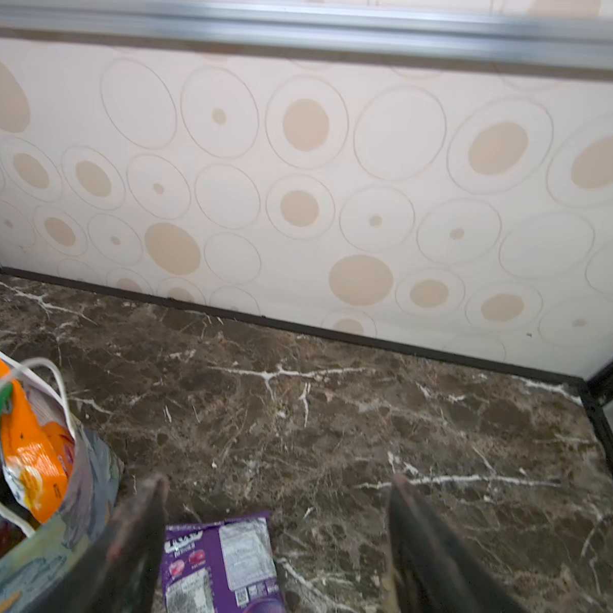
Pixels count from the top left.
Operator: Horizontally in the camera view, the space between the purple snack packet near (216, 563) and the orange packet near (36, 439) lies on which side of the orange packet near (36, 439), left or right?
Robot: right
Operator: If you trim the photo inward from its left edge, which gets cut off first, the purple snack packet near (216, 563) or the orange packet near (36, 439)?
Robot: the orange packet
